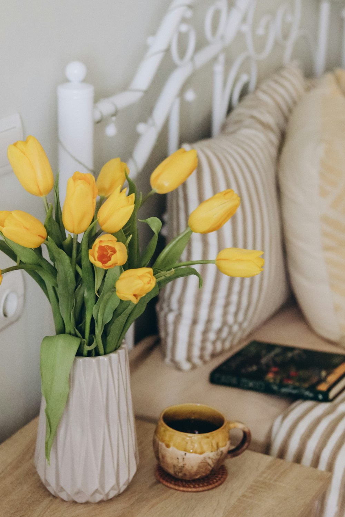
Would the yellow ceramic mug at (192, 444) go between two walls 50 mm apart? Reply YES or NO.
NO
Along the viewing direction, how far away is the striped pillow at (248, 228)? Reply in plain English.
About 1595 mm.
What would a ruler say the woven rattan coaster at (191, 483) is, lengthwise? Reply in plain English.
Around 91 mm, longest side.
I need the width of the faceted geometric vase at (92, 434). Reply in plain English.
My estimate is 123 mm.
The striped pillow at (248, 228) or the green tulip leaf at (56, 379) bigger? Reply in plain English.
The striped pillow, by longest dimension.
